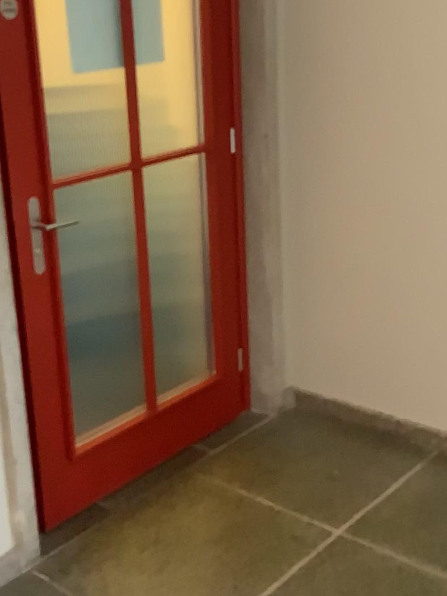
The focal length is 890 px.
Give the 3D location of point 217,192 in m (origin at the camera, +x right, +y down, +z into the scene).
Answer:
(-0.02, -0.39, 3.25)

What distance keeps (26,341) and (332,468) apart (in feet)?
3.97

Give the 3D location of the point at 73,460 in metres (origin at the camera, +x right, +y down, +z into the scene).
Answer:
(-0.49, 0.53, 2.90)

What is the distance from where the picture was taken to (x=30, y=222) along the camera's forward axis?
2.54 m

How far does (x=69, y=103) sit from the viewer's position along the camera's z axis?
8.65 ft

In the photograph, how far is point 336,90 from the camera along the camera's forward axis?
3.20 metres

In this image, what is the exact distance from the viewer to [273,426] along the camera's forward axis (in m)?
3.53

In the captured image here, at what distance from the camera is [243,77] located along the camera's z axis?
130 inches

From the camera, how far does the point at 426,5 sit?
2894 mm

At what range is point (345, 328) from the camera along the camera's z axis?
3.46 metres

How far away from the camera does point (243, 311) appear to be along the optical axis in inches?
137

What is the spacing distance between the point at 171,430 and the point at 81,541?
1.97 feet

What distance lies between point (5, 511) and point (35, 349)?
0.48m

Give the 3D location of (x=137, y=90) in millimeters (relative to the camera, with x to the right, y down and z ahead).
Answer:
(-321, -777, 3285)

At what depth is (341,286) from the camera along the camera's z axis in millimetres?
3419
